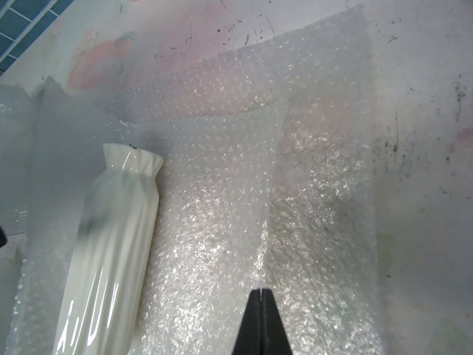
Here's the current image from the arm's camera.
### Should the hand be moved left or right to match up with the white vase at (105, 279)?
Left.

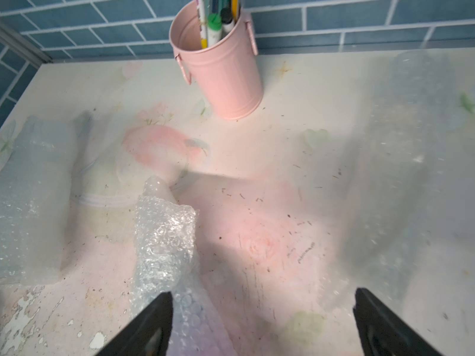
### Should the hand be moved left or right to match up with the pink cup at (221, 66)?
Left.

